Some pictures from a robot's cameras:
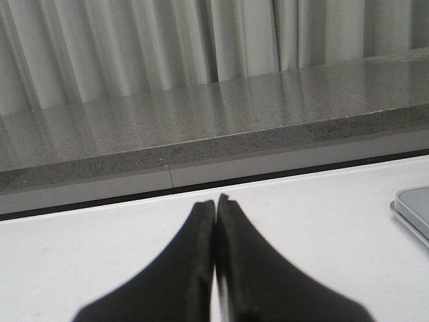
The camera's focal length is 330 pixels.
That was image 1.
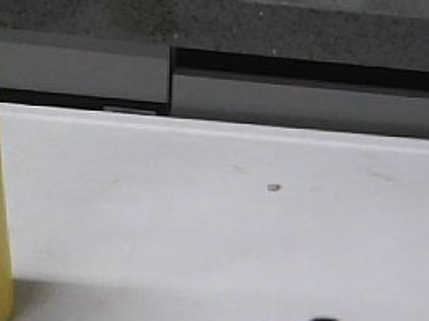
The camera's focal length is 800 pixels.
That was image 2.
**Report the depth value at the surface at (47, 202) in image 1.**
Roughly 602 mm.

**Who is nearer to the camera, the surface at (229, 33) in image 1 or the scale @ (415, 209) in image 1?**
Closer: the scale @ (415, 209) in image 1

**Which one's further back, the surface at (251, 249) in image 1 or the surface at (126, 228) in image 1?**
My answer is the surface at (126, 228) in image 1.

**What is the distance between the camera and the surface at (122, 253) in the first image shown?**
The camera is 457 mm from the surface at (122, 253) in the first image shown.

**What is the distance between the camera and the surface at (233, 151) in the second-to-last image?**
About 572 mm.

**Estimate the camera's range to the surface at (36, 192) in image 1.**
About 593 mm.

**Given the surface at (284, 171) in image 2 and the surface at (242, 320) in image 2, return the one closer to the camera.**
The surface at (242, 320) in image 2 is closer.

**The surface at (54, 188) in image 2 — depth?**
500 mm or so.

